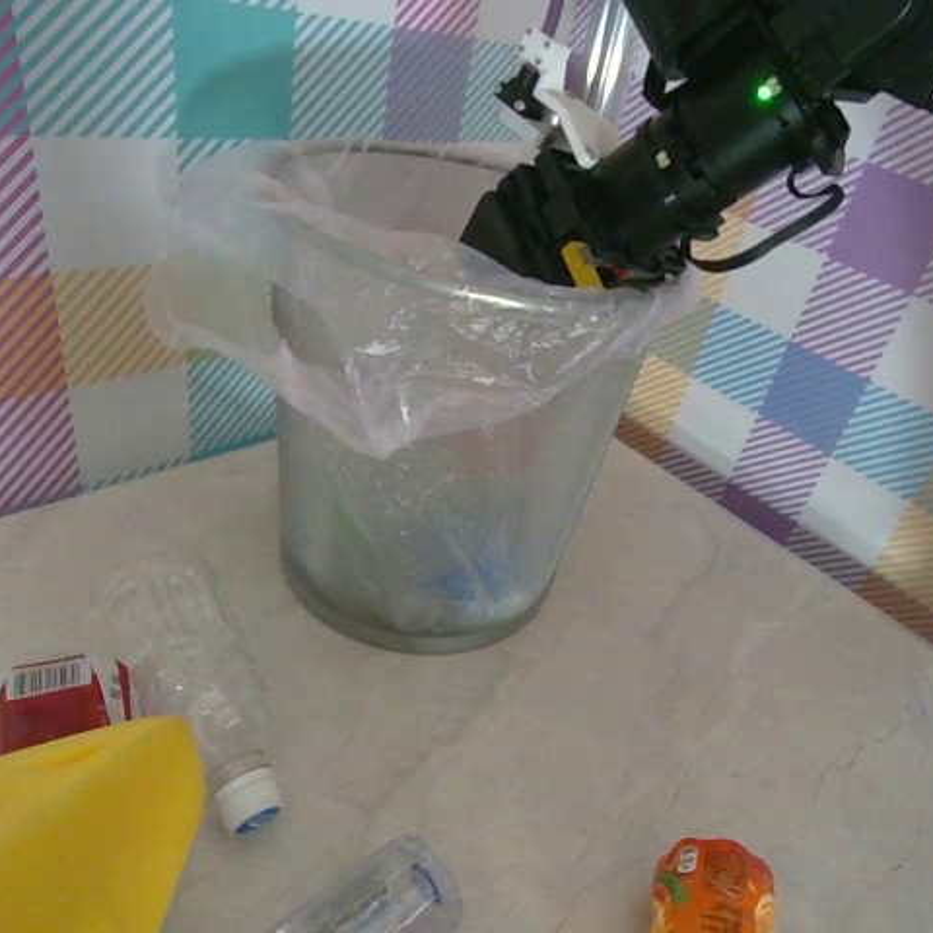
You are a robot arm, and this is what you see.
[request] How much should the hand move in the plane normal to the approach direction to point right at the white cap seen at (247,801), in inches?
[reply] 6.6 in to the left, 9.8 in down.
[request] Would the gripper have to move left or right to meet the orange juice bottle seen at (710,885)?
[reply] Right.
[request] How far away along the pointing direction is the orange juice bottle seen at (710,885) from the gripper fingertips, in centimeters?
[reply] 17.9 cm.
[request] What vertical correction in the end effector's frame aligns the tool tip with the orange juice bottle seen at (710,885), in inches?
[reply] 10.9 in down.
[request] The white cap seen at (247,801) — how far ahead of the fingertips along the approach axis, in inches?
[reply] 8.1 in.
